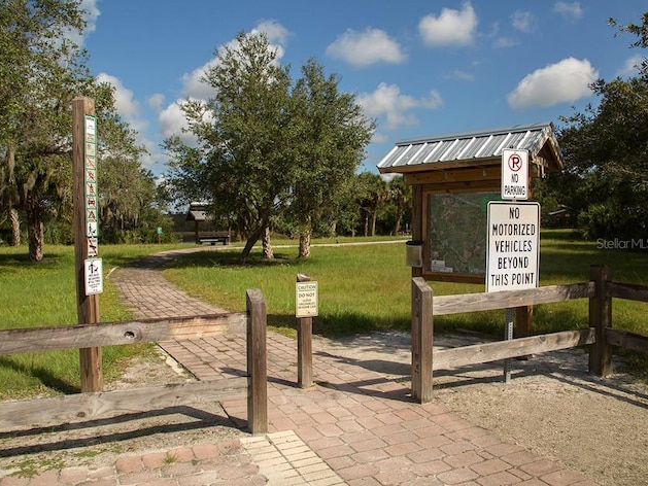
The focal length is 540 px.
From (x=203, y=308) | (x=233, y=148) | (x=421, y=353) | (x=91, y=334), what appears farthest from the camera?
(x=233, y=148)

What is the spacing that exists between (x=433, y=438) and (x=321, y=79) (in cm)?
1928

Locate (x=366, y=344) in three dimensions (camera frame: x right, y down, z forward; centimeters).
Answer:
(61, 146, 780)

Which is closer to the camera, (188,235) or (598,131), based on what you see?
(598,131)

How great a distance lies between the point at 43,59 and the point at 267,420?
14634mm

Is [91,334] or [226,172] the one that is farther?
[226,172]

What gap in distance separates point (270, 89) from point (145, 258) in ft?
32.1

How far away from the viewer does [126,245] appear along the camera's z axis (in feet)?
128

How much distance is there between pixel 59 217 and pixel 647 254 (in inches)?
1056

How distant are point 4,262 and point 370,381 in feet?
66.3

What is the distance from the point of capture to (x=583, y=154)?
1481 cm

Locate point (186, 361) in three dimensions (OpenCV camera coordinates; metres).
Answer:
(-1.67, 1.45, 6.63)

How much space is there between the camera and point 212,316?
4.28m

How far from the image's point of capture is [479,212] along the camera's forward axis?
7.28 metres

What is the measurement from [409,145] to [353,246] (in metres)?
27.3

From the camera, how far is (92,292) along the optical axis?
4.97 m

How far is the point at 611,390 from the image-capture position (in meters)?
5.55

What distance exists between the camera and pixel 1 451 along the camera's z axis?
4035 millimetres

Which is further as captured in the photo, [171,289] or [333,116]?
[333,116]

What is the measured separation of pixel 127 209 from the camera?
1813 inches

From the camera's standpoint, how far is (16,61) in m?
14.3

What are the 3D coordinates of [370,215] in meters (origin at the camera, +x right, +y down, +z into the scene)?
(5.11, -3.01, 59.85)

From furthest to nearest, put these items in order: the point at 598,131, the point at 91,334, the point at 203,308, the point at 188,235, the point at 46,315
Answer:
the point at 188,235
the point at 598,131
the point at 203,308
the point at 46,315
the point at 91,334
